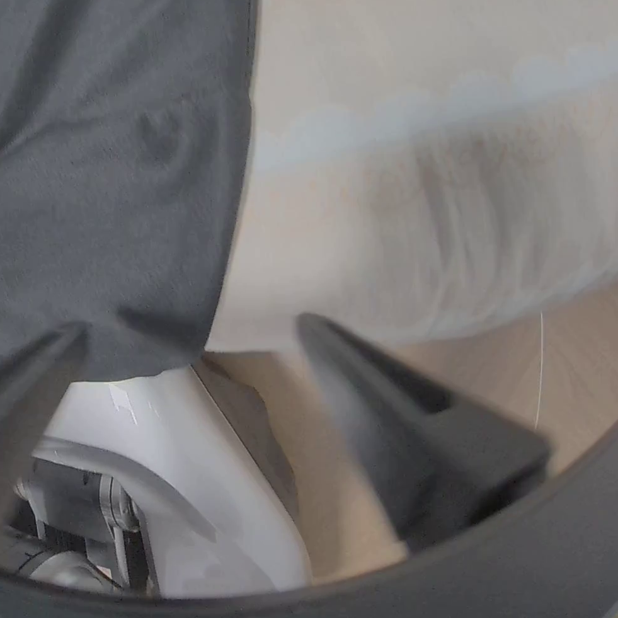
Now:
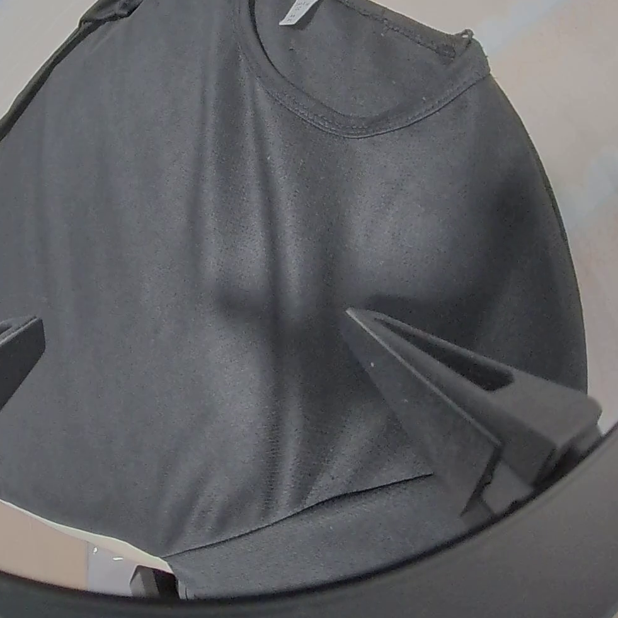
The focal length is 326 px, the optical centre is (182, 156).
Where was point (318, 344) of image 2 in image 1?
[55, 38]
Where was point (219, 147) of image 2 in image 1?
out of view
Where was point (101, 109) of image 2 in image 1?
out of view
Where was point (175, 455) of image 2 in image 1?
out of view
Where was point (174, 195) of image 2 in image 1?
out of view
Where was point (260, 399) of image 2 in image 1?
[6, 82]
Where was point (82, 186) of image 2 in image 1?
out of view
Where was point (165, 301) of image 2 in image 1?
out of view
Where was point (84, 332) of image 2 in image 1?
out of view
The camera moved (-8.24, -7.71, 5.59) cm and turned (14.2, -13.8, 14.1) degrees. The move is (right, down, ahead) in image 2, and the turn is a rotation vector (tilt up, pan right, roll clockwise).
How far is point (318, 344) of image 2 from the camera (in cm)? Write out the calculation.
In image 1: (55, 38)
Lens distortion: too large to triangulate
Depth ≈ 10.8 cm
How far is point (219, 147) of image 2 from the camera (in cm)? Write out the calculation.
In image 1: out of view, so can't triangulate
Depth ≈ 17.5 cm
